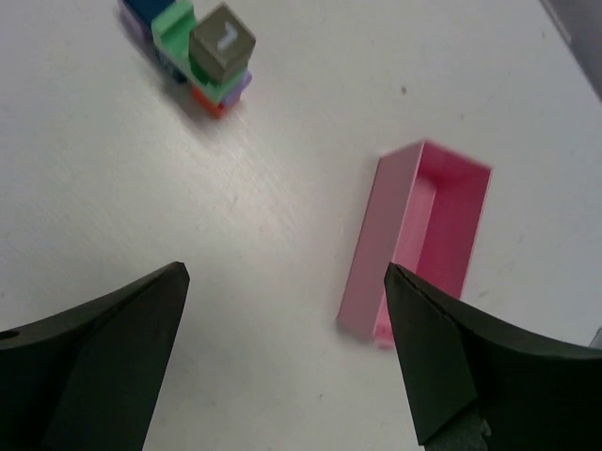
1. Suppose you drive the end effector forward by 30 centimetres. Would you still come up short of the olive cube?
No.
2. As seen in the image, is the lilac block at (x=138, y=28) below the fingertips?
No.
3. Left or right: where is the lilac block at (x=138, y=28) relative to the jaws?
left
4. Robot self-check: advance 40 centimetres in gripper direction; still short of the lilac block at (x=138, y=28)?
No.
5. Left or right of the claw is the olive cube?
left
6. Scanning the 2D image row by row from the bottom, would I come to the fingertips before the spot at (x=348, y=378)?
No.
